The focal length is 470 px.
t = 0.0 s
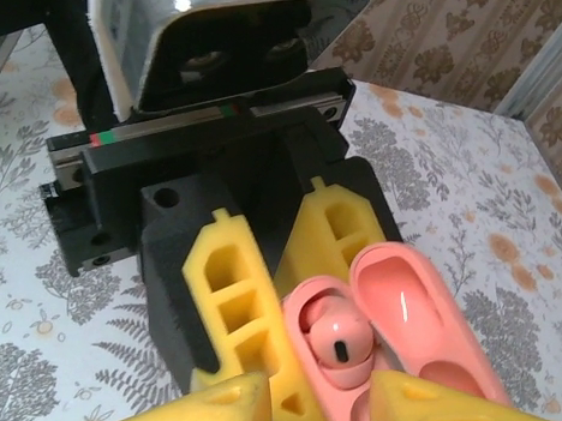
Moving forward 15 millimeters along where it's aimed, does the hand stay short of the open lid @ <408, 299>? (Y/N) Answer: Y
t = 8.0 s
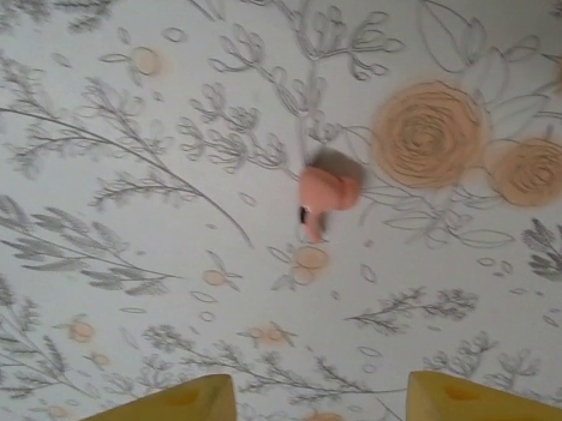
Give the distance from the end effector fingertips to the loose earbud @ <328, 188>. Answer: about 81 millimeters
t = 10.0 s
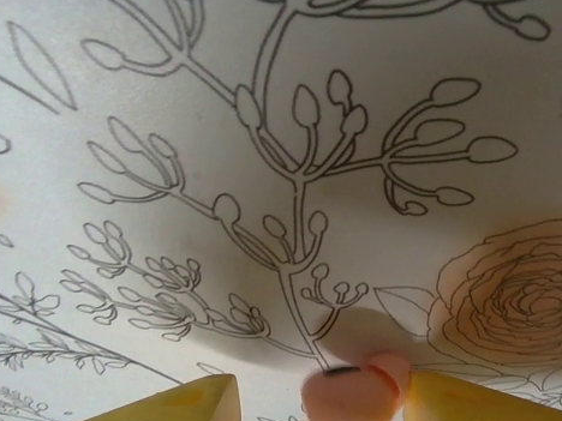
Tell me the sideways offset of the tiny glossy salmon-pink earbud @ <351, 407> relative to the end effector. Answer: right 5 millimeters
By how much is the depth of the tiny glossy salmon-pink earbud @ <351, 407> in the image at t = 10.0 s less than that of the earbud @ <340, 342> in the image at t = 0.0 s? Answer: 23 millimeters
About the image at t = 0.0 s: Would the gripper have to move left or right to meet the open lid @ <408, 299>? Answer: right
